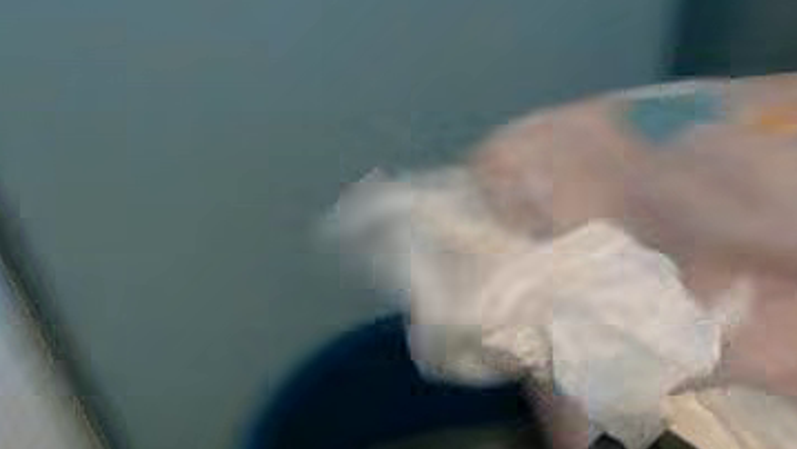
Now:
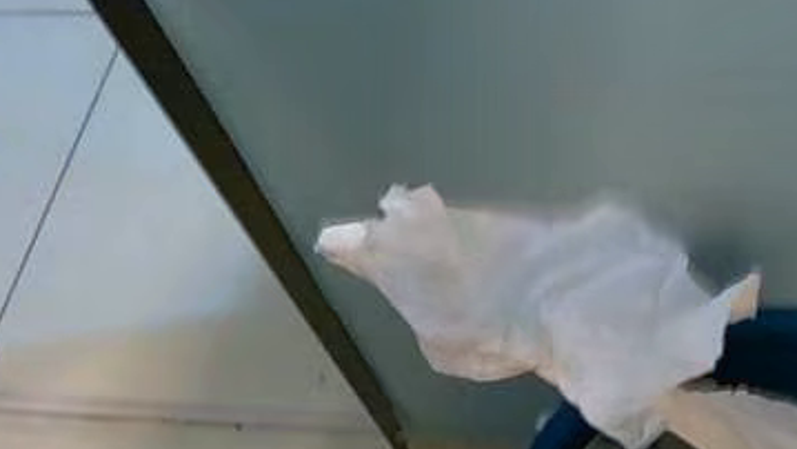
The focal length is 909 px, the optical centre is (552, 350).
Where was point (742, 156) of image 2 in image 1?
[339, 176]
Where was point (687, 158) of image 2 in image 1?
[303, 182]
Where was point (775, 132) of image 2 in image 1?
[354, 155]
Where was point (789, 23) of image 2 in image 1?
[338, 76]
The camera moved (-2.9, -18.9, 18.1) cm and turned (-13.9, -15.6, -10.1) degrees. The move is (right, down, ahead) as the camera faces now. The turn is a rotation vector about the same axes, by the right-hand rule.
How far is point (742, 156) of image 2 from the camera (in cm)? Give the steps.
Same point in image 1: (339, 176)
Lens distortion: small
With the camera's turn undone = (339, 176) rotated by (13.9, 15.6, 10.1) degrees = (639, -78)
Shift in y = -78 - 156 = -234 px
Pixels from centre = -78 - 350 = -428 px
Depth = (focal length · move down - pixels from centre · move ahead) / shift = (909 · (-18.9) - (-428) · 18.1) / (-234) = (-17180.1 - (-7746.8)) / (-234) = -9433.3 / (-234) = 40.3 cm
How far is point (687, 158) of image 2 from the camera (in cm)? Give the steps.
Same point in image 1: (303, 182)
Lens distortion: small
With the camera's turn undone = (303, 182) rotated by (13.9, 15.6, 10.1) degrees = (602, -74)
Shift in y = -74 - 158 = -232 px
Pixels from centre = -74 - 350 = -424 px
Depth = (focal length · move down - pixels from centre · move ahead) / shift = (909 · (-18.9) - (-424) · 18.1) / (-232) = (-17180.1 - (-7674.4)) / (-232) = -9505.7 / (-232) = 41.0 cm
